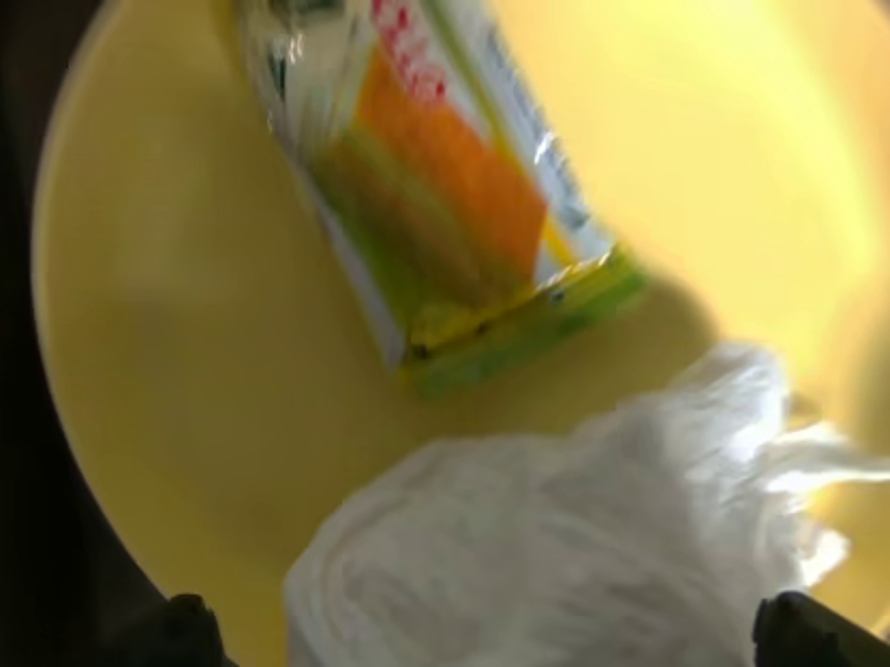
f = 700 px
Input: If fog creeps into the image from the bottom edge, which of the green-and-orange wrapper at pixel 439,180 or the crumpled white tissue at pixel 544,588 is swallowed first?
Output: the crumpled white tissue
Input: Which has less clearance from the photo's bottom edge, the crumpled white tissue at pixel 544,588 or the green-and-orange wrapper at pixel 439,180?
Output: the crumpled white tissue
